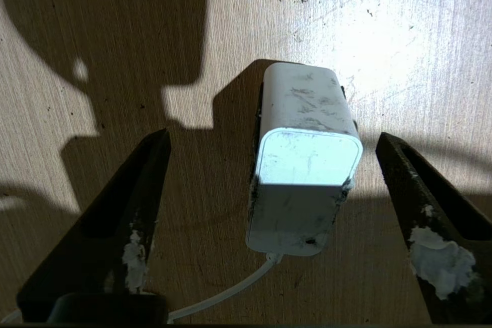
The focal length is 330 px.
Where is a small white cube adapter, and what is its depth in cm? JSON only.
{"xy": [309, 152], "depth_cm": 9.7}
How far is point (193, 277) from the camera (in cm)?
18.1
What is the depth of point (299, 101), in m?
0.106
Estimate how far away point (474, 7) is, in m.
0.127
